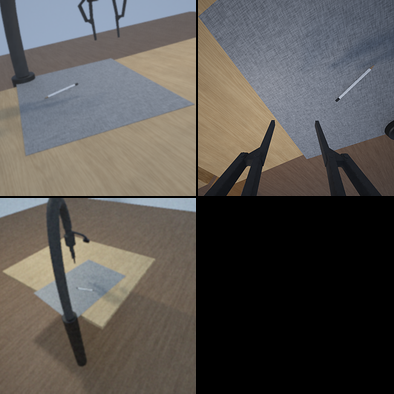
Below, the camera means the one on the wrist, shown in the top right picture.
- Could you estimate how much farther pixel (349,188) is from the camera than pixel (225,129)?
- 1.448 m.
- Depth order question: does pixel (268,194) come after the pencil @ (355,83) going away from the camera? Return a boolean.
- True
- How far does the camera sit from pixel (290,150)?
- 0.401 m.
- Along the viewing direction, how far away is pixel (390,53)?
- 0.239 m.
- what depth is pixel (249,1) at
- 0.198 m.
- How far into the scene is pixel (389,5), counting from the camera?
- 0.199 m.
